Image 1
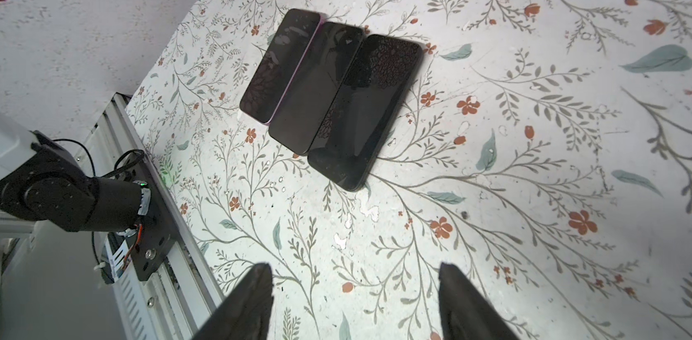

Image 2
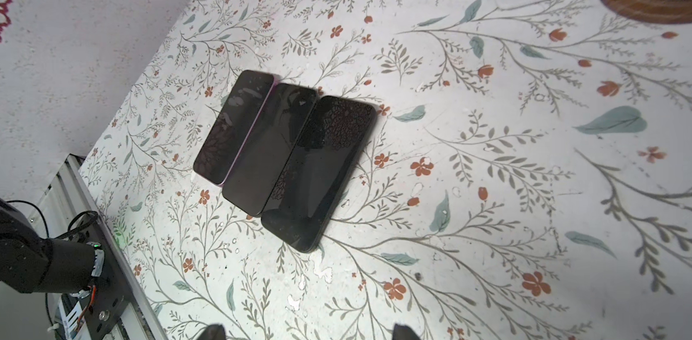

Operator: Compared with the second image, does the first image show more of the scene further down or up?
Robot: Down
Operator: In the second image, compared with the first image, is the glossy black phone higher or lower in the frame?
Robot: Lower
